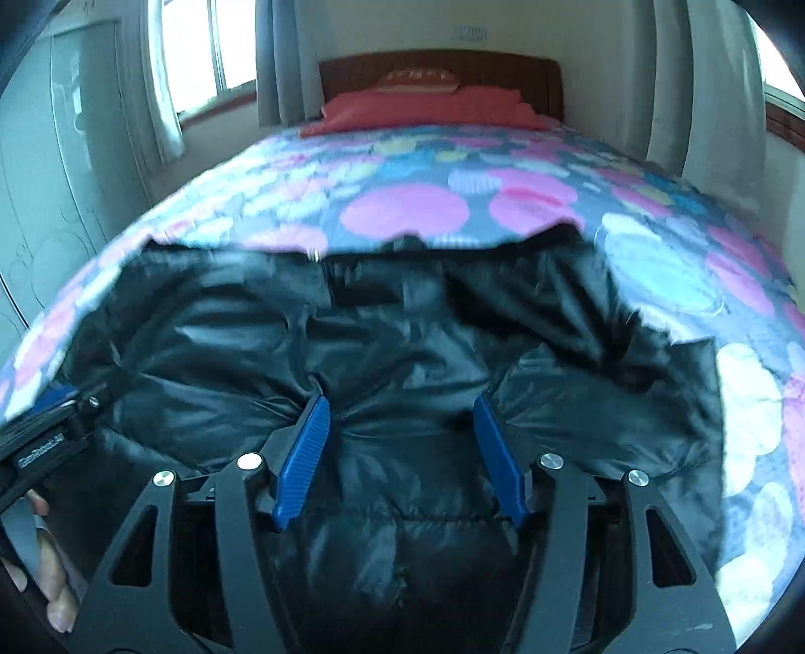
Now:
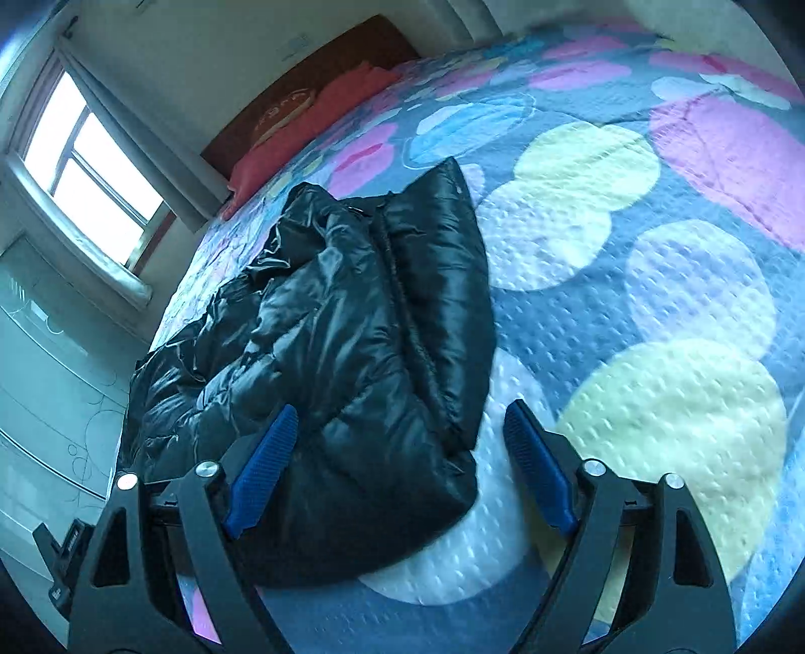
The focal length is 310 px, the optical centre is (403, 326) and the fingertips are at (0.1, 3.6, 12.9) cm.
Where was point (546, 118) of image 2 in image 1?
[733, 326]
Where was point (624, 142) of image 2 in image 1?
[772, 396]
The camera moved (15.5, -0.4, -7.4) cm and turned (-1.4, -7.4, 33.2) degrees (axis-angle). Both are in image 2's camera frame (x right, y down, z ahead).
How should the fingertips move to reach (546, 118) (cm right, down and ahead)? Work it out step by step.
Match in image 1: (733, 326)
Lens distortion: too large to triangulate
Depth by eye ≈ 19.9 cm
Right of the camera ≈ 12.1 cm
Down from the camera ≈ -17.7 cm
Offset = (right, down, depth) − fingertips = (12.1, -17.7, 19.9) − (0.1, 3.6, 12.9) = (12.0, -21.3, 7.0) cm
If I closed now, would that point be between the fingertips? no
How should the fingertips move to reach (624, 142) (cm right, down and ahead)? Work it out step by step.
Match in image 1: (772, 396)
Lens distortion: too large to triangulate
Depth by eye ≈ 13.8 cm
Right of the camera ≈ 14.6 cm
Down from the camera ≈ -12.2 cm
Offset = (right, down, depth) − fingertips = (14.6, -12.2, 13.8) − (0.1, 3.6, 12.9) = (14.5, -15.8, 0.9) cm
If I closed now, would that point be between the fingertips? no
